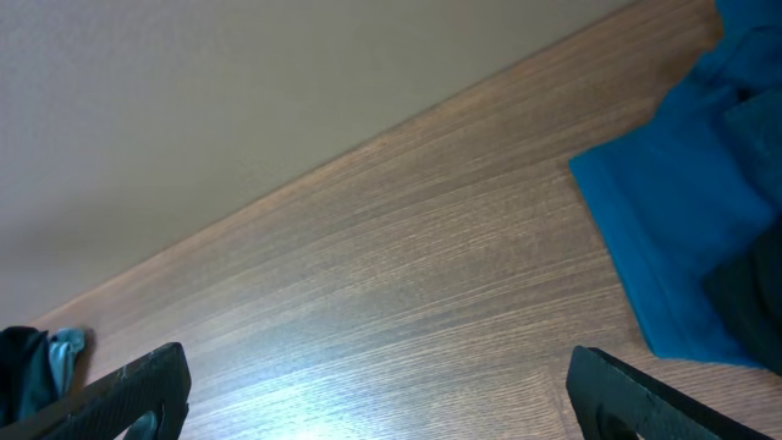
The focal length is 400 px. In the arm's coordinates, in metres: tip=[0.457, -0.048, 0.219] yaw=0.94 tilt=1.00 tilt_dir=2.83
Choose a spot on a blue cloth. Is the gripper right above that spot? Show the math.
Blue cloth: at (679, 208)
Spot straight below the gripper: (531, 410)
Gap right in the image ≈ 0.124 m
Gap up in the image ≈ 0.127 m
Image right, in the arm's axes = (cos(yaw), sin(yaw)) = (cos(0.94), sin(0.94)) = (0.590, 0.808)
Image up, in the arm's axes = (-sin(yaw), cos(yaw)) = (-0.808, 0.590)
Move = gap right · image right + gap up · image up = 0.124 · (0.590, 0.808) + 0.127 · (-0.808, 0.590) = (-0.029, 0.175) m
New position = tip + move = (0.457, -0.048) + (-0.029, 0.175) = (0.428, 0.127) m
Distance to move = √((-0.029)² + 0.175²) = 0.177 m
Lined up (within 0.02 m)? 0.177 ≥ 0.02, so no
